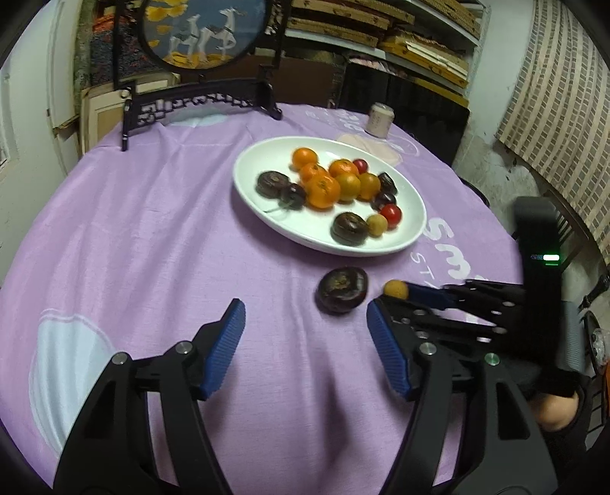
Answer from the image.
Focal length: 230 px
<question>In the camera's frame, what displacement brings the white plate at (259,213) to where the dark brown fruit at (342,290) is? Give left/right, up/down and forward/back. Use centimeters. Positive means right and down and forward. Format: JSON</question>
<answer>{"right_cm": 7.2, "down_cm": 6.6, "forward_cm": -2.9}</answer>
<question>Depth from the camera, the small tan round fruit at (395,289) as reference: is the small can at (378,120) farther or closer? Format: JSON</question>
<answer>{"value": "farther"}</answer>
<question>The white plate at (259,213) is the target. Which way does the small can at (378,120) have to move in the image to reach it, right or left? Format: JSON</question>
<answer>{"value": "left"}</answer>
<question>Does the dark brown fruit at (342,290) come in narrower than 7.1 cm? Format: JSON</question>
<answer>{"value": true}</answer>
